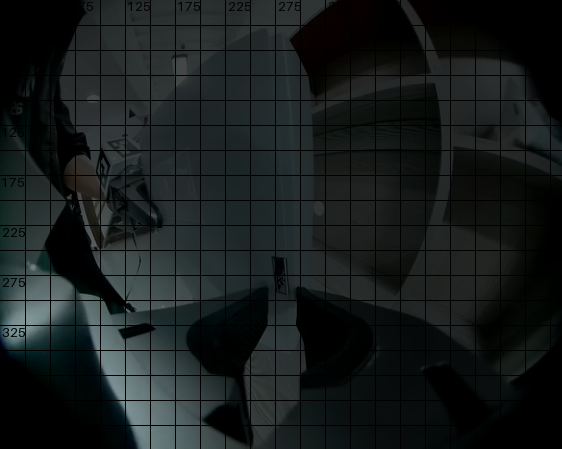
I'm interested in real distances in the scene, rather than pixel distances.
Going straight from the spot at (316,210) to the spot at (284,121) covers 38.6 centimetres.
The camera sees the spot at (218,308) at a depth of 6.7 centimetres.
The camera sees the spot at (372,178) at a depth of 25.0 centimetres.
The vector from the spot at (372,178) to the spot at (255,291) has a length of 30.8 centimetres.
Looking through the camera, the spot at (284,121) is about 6.6 centimetres away.
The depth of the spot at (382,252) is 26.7 centimetres.
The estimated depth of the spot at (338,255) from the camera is 36.7 centimetres.
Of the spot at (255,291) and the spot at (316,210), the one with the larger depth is the spot at (316,210).
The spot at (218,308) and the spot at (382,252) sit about 34.0 centimetres from each other.
